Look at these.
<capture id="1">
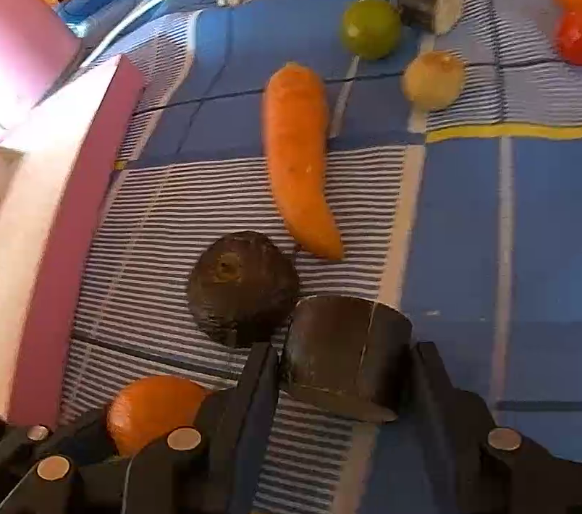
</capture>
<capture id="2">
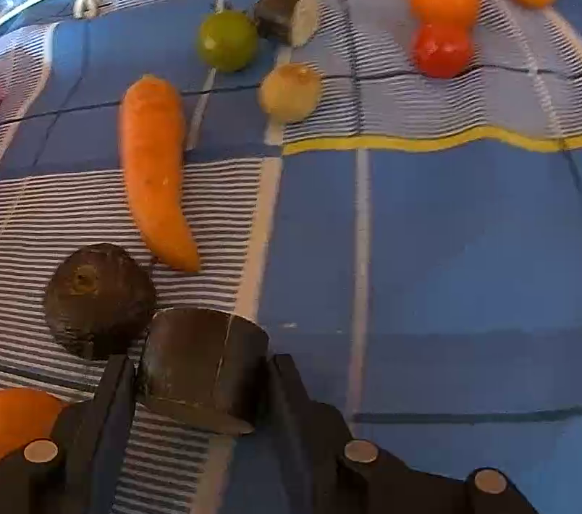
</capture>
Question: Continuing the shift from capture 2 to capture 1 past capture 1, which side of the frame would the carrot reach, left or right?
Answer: right

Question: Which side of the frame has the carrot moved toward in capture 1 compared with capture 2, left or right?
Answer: right

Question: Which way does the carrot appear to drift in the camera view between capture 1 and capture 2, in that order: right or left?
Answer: left

